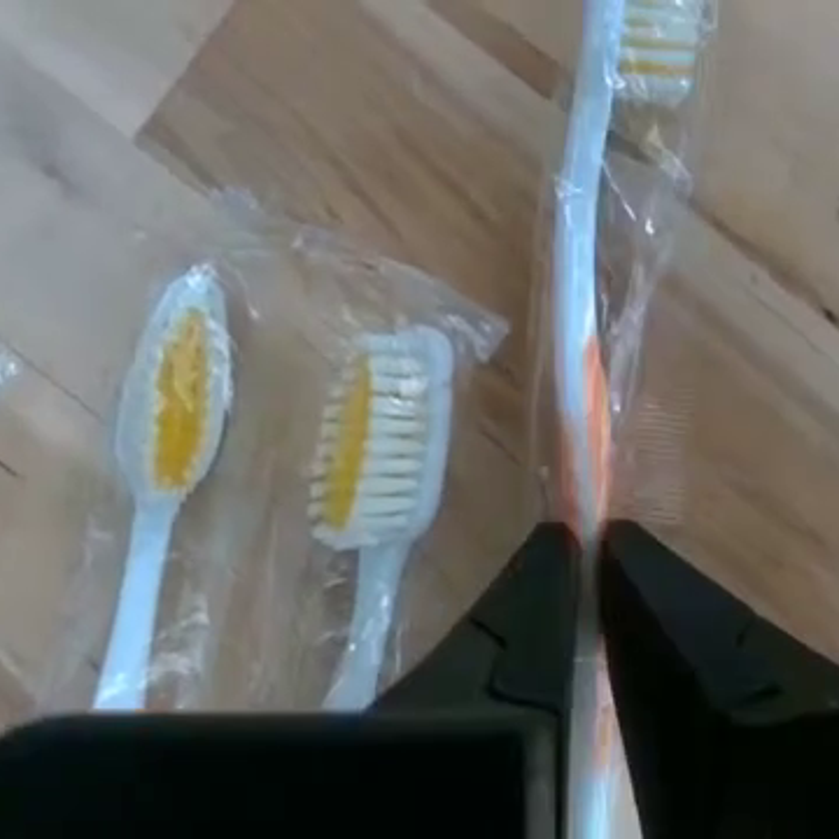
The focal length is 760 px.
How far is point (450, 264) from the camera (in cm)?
11.4
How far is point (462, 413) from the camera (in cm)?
11.5
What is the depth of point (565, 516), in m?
0.112
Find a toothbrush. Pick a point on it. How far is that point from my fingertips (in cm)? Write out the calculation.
Where the fingertips would meet: at (593, 549), depth ≈ 10.9 cm
Toothbrush: at (385, 420), depth ≈ 11.4 cm
Forward = object depth − fingertip depth = 11.4 − 10.9 = 0.5 cm
Right of the fingertips ≈ -3.1 cm
Down from the fingertips ≈ -1.9 cm
Total distance = √(forward² + right² + down²) = √(0.5² + (-3.1)² + (-1.9)²) = 3.7 cm
